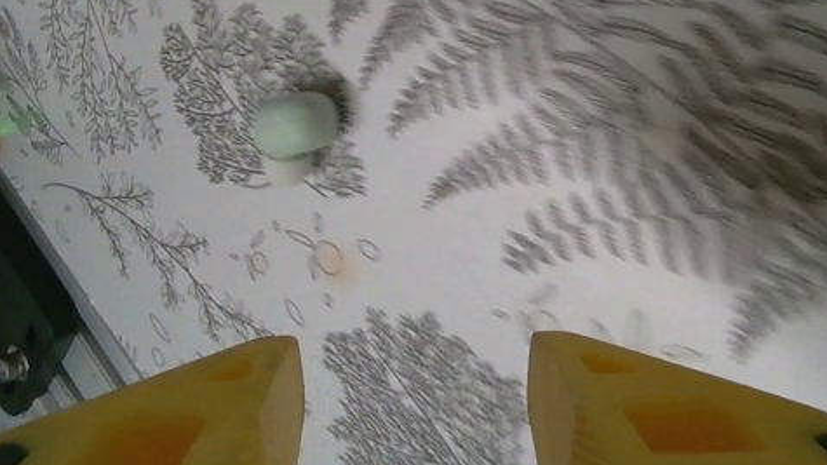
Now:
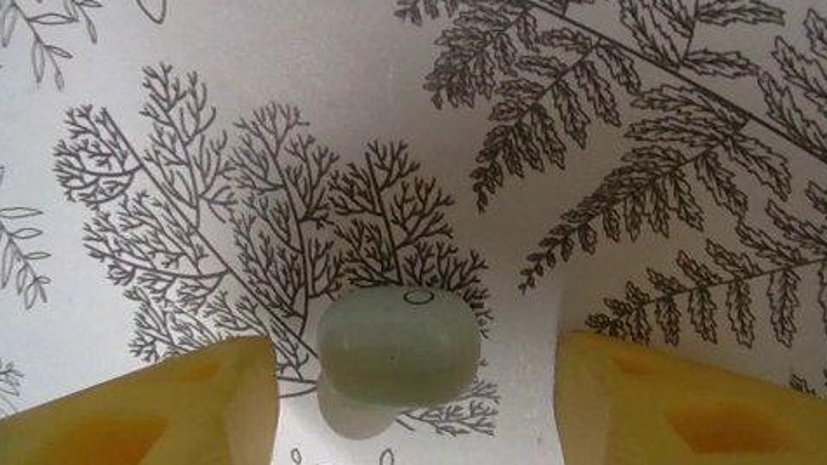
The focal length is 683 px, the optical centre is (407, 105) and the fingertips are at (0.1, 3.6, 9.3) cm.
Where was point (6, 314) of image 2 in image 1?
[145, 155]
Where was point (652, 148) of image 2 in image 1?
out of view
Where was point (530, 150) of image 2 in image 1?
[351, 5]
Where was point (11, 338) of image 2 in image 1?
[148, 170]
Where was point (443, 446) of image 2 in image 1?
[341, 206]
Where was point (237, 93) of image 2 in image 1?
[229, 2]
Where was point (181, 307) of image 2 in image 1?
[217, 135]
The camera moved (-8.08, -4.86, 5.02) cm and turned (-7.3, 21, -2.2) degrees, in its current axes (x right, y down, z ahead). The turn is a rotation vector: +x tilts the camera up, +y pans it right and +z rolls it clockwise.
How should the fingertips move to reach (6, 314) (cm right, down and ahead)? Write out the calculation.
Match in image 1: (145, 155)
Lens distortion: small
With the camera's turn undone = (145, 155) rotated by (7.3, -21, 2.2) degrees = (-208, 50)
Disparity in y = 50 - 314 = -264 px
Pixels from centre = 50 - 105 = -55 px
Depth = (focal length * move down - pixels from centre * move ahead) / disparity = (683 * (-4.86) - (-55) * 5.02) / (-264) = (-3319.38 - (-276.1)) / (-264) = -3043.28 / (-264) = 11.5 cm
Right of the camera ~ -6.9 cm
Down from the camera ~ 3.6 cm
From the fingertips = (right, down, depth) - fingertips = (-6.9, 3.6, 11.5) - (0.1, 3.6, 9.3) = (-7.0, 0.0, 2.2) cm
If I closed now, would that point be between the fingertips? no
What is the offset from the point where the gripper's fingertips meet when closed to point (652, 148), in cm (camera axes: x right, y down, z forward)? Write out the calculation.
Match in image 1: out of view, so can't triangulate
Estimated depth ~ 8.2 cm
Right of the camera = (x - centre x) * depth / focal length = (652 - 407) * 8.2 / 683 = 2.9 cm
Down from the camera = (y - centre y) * depth / focal length = (148 - 105) * 8.2 / 683 = 0.5 cm
From the fingertips = (right, down, depth) - fingertips = (2.9, 0.5, 8.2) - (0.1, 3.6, 9.3) = (2.8, -3.1, -1.1) cm
If I closed now, would that point be between the fingertips? no
